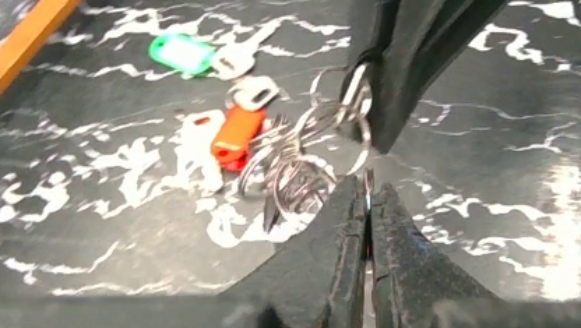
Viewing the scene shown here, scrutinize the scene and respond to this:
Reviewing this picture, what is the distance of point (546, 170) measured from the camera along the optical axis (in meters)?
0.336

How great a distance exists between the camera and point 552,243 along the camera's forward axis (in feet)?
1.048

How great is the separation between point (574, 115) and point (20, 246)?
336 mm

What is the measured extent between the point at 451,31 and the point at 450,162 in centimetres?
16.1

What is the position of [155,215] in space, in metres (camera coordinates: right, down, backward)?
(-0.077, 0.029, -0.369)

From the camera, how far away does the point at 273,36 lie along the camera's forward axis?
16.03 inches

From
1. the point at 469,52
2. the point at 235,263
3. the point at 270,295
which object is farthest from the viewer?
the point at 469,52

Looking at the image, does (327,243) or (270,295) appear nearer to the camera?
(270,295)

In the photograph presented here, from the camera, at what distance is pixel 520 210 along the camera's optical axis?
33.0 cm

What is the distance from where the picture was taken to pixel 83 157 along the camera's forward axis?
1.293 feet

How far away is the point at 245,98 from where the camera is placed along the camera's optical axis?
38.6 cm

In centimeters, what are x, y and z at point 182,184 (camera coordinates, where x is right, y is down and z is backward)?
(-6.3, 1.2, -37.4)

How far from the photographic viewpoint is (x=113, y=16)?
0.438 metres

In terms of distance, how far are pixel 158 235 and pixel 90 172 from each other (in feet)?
0.209

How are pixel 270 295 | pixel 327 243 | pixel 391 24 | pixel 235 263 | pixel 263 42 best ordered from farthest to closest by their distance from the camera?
pixel 263 42, pixel 235 263, pixel 391 24, pixel 327 243, pixel 270 295

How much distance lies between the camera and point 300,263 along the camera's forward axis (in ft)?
0.302

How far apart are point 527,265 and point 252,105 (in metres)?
0.189

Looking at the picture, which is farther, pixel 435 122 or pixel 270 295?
pixel 435 122

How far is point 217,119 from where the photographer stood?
15.16 inches

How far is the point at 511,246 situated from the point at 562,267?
29mm

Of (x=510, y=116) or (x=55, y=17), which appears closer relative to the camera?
(x=510, y=116)

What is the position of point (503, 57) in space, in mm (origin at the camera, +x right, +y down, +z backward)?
(137, -68, -371)

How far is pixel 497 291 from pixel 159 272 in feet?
0.609
